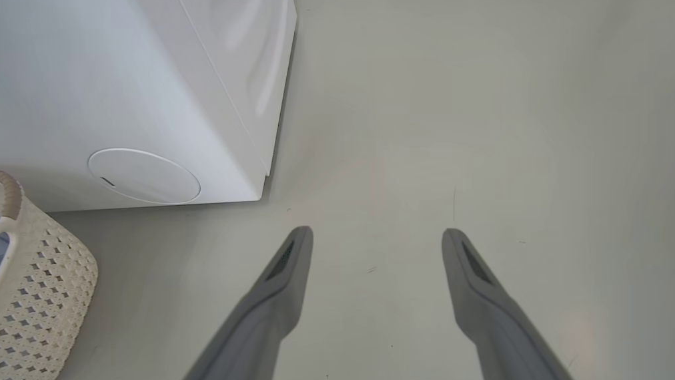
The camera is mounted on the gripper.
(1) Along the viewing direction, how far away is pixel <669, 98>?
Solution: That's 40.9 cm.
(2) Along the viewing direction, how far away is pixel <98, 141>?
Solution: That's 31.1 cm.
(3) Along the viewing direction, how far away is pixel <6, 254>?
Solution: That's 28.2 cm.
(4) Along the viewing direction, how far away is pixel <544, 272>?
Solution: That's 32.1 cm.
